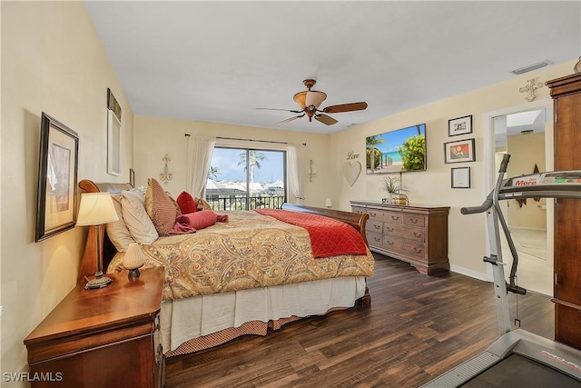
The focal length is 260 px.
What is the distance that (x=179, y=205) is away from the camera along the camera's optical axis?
2.84m

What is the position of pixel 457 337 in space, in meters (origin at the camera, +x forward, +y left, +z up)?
(2.09, -1.36, -1.17)

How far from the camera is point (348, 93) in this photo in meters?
3.68

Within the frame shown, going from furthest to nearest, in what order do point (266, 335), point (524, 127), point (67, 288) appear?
point (524, 127) → point (266, 335) → point (67, 288)

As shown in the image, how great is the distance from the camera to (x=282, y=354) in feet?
6.26

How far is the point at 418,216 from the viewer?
3789 mm

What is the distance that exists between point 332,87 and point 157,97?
258 cm

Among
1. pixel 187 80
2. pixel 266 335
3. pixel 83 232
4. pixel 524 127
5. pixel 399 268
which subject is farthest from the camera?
pixel 524 127

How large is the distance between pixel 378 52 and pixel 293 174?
367cm

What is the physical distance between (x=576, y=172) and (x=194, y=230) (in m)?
2.50

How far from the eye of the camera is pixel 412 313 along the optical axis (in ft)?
8.17

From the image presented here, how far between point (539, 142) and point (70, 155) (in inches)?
346

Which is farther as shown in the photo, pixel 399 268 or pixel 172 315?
pixel 399 268

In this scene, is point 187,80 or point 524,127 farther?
point 524,127

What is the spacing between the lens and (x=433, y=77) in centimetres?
318

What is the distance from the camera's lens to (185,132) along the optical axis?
5.10 meters

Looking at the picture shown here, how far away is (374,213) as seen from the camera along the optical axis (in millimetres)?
4609

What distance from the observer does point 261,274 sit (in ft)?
6.95

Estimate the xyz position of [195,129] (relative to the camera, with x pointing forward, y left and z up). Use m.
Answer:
(5.17, 1.90, 1.29)

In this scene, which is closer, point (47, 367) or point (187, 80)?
point (47, 367)

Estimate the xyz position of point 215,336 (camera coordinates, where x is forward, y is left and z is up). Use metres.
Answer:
(2.06, 0.60, -1.14)

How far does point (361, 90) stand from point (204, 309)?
3281 millimetres

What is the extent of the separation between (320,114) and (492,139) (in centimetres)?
232
